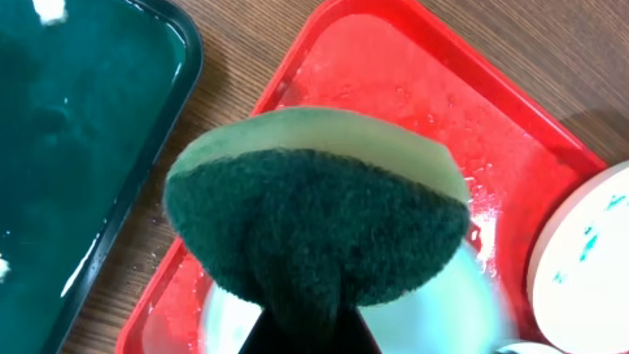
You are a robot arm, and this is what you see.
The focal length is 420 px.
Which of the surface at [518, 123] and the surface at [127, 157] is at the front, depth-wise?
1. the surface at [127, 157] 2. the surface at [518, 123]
1

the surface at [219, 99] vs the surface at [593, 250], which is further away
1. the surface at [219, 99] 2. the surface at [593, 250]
2

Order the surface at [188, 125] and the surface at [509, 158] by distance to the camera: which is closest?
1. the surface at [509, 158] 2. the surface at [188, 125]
2

